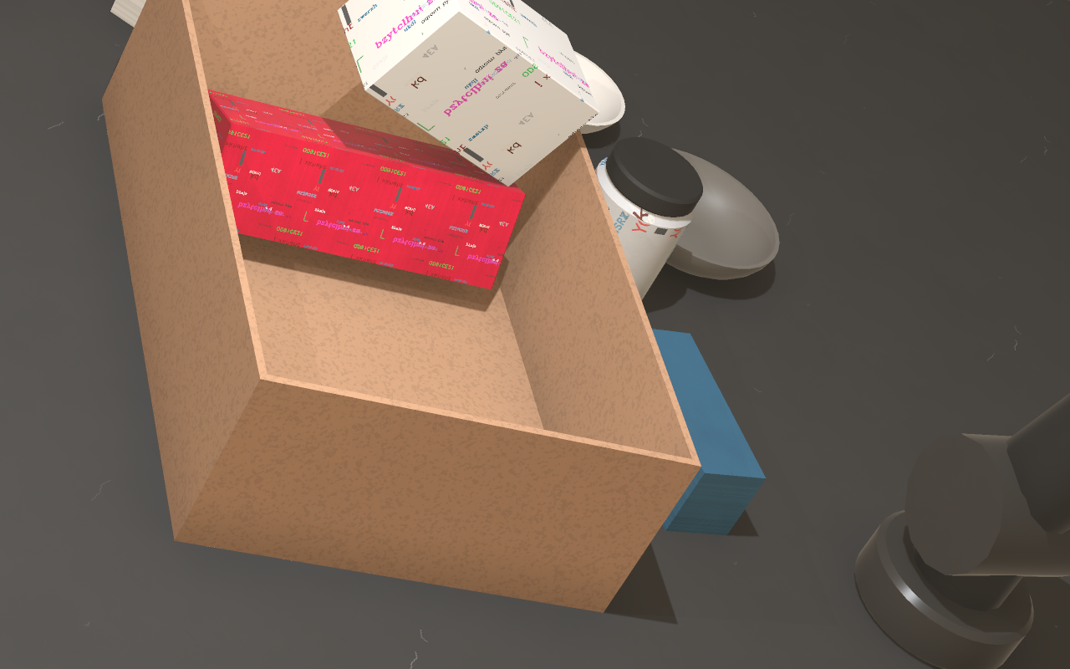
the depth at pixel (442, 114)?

1.63 m

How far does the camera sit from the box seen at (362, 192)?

1.65 m

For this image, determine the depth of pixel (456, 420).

1.44 m

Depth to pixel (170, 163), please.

1.58 m

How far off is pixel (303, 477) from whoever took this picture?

1.44 m

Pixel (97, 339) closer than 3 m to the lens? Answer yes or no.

Yes

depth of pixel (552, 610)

1.55 m

